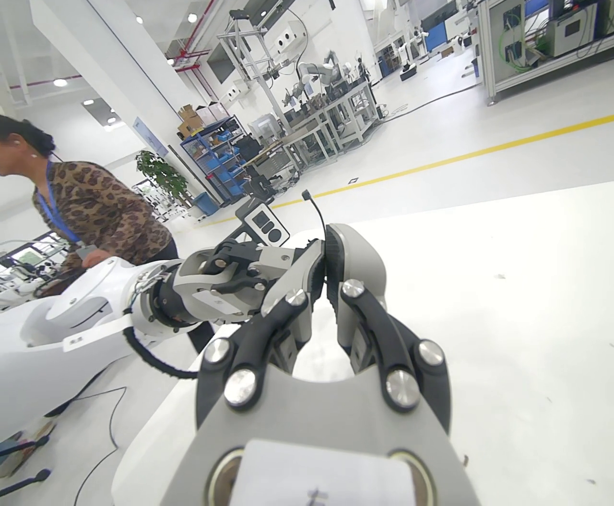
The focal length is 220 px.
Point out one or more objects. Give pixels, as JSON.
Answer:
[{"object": "thin black zip tie", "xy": [306, 195]}]

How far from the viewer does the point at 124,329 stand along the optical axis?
166 millimetres

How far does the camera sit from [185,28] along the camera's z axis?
509.0cm

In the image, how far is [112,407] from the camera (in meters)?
1.59

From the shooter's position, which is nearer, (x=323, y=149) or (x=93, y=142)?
(x=323, y=149)

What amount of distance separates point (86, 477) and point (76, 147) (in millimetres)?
6427

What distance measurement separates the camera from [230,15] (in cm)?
284.0

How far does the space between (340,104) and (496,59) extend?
2026 mm

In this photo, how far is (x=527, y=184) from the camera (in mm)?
1291

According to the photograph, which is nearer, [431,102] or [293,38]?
[431,102]

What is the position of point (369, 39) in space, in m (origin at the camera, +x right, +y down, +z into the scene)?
(0.933, -4.199, 4.557)

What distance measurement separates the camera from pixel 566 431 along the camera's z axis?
167 mm

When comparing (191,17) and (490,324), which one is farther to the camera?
(191,17)

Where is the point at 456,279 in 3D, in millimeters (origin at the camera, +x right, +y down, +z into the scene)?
(194, 63, 314)

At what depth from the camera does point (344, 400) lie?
5.7 cm

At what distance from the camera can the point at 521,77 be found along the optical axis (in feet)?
7.07

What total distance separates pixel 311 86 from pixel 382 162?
7.043ft

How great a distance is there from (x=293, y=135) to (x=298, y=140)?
98 mm
